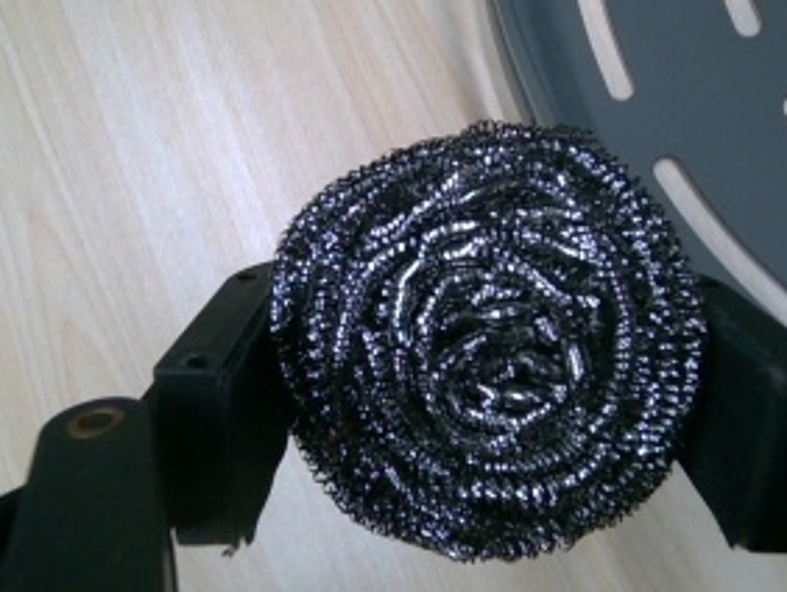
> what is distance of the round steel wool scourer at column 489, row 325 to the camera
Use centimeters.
approximately 6.1 centimeters
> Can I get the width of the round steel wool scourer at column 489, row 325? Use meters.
approximately 0.048 meters
